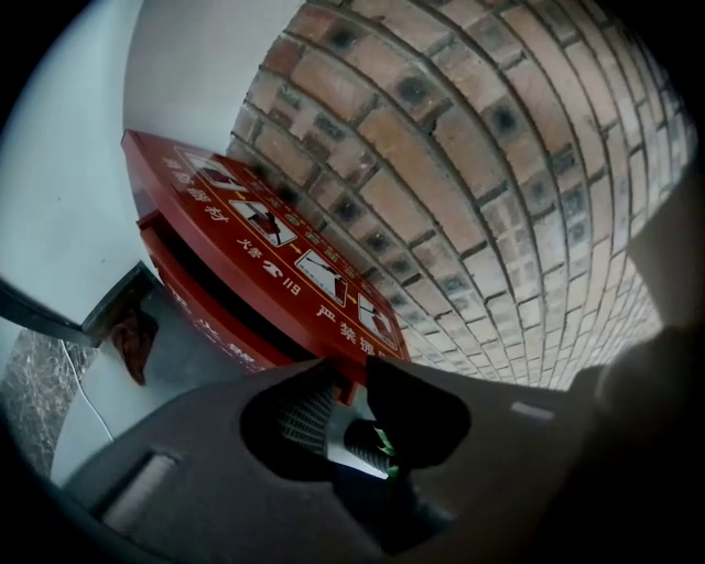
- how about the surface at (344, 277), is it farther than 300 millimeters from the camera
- no
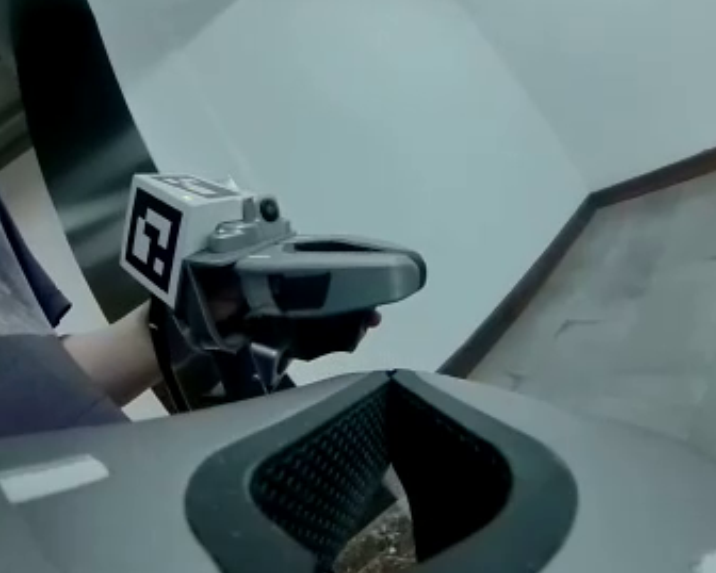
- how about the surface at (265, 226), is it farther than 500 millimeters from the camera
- no
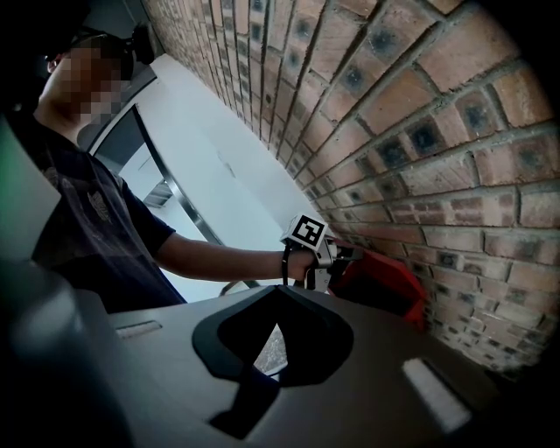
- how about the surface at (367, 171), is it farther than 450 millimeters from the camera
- no
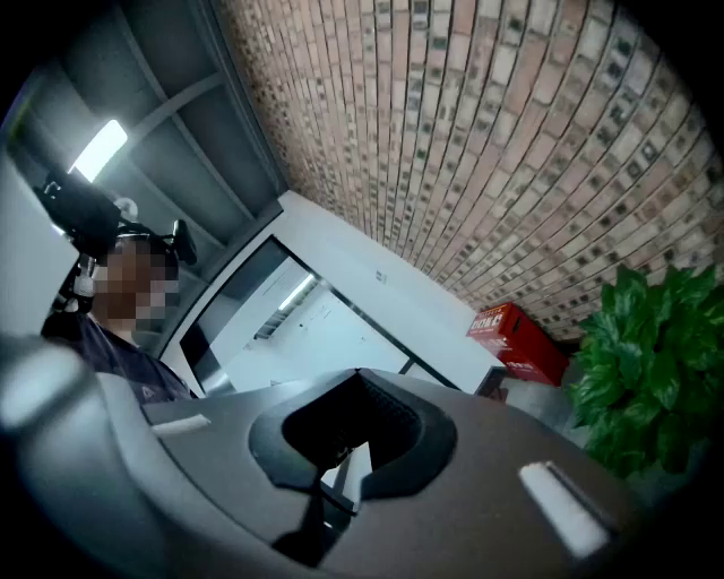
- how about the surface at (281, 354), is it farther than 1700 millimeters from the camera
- yes
